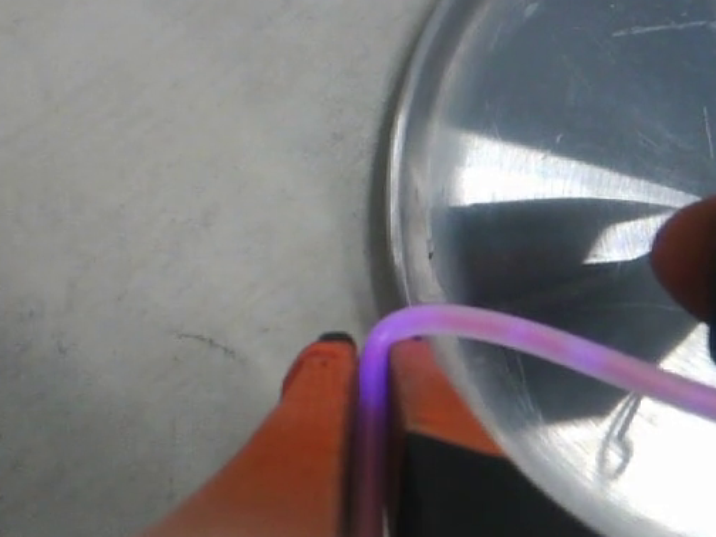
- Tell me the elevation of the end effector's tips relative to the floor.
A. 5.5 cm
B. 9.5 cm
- B
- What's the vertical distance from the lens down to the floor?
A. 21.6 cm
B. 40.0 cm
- A
